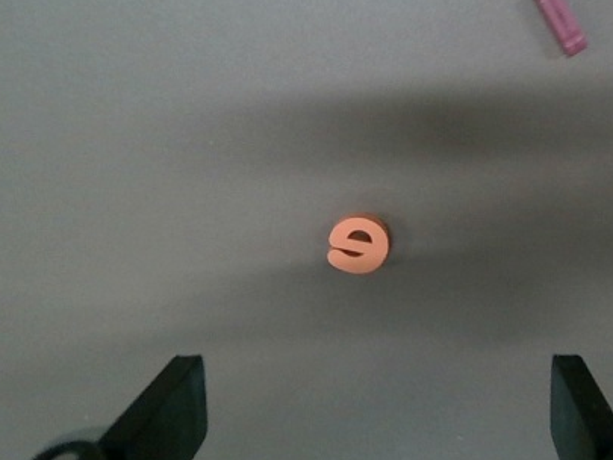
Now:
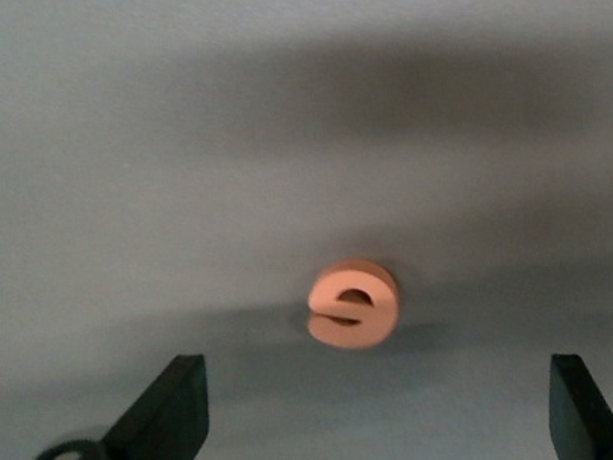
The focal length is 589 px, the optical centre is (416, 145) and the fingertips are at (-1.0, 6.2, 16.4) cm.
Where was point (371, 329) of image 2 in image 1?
[370, 259]
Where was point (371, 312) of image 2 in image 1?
[370, 247]
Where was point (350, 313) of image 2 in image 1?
[356, 248]
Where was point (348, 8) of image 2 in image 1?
[365, 45]
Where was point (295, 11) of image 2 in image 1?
[332, 46]
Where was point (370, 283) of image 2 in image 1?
[371, 227]
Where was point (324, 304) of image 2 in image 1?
[339, 241]
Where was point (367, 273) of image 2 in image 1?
[369, 220]
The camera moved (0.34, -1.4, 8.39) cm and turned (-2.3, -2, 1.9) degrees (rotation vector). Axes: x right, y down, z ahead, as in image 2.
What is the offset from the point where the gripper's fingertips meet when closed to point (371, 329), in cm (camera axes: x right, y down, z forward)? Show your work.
Match in image 1: (370, 259)
Lens distortion: small
With the camera's turn undone = (370, 259) rotated by (2.3, 2, -1.9) degrees = (394, 236)
Parallax in y = 236 - 329 = -93 px
Pixels from centre = 236 - 145 = 91 px
Depth = (focal length * move down - pixels from centre * move ahead) / parallax = (589 * (-1.4) - 91 * 8.39) / (-93) = (-824.6 - 763.49) / (-93) = -1588.09 / (-93) = 17.1 cm
Right of the camera = (x - centre x) * depth / focal length = (371 - 416) * 17.1 / 589 = -1.3 cm
Down from the camera = (y - centre y) * depth / focal length = (329 - 145) * 17.1 / 589 = 5.3 cm
From the fingertips = (right, down, depth) - fingertips = (-1.3, 5.3, 17.1) - (-1.0, 6.2, 16.4) = (-0.3, -0.9, 0.7) cm
Is that point where the fingertips would close? maybe
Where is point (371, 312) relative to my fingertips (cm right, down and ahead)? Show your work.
Match in image 1: (370, 247)
Lens distortion: small
With the camera's turn undone = (370, 247) rotated by (2.3, 2, -1.9) degrees = (394, 224)
Parallax in y = 224 - 312 = -88 px
Pixels from centre = 224 - 145 = 79 px
Depth = (focal length * move down - pixels from centre * move ahead) / parallax = (589 * (-1.4) - 79 * 8.39) / (-88) = (-824.6 - 662.81) / (-88) = -1487.41 / (-88) = 16.9 cm
Right of the camera = (x - centre x) * depth / focal length = (371 - 416) * 16.9 / 589 = -1.3 cm
Down from the camera = (y - centre y) * depth / focal length = (312 - 145) * 16.9 / 589 = 4.8 cm
From the fingertips = (right, down, depth) - fingertips = (-1.3, 4.8, 16.9) - (-1.0, 6.2, 16.4) = (-0.3, -1.4, 0.5) cm
Is that point where the fingertips would close? maybe
